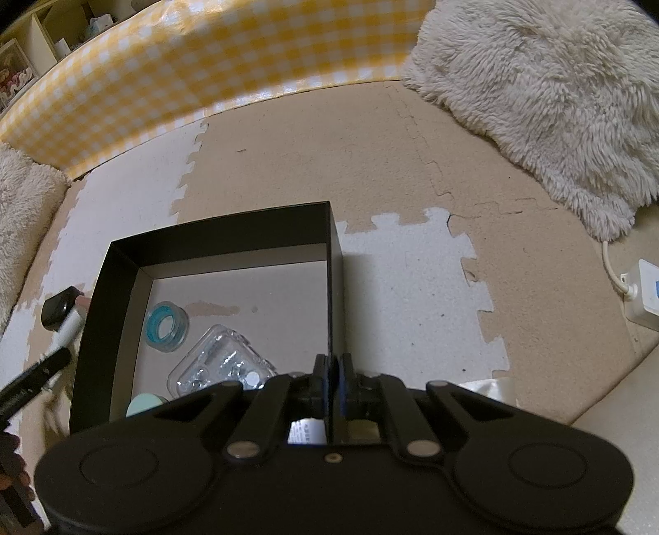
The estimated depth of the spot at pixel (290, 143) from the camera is 34 centimetres.
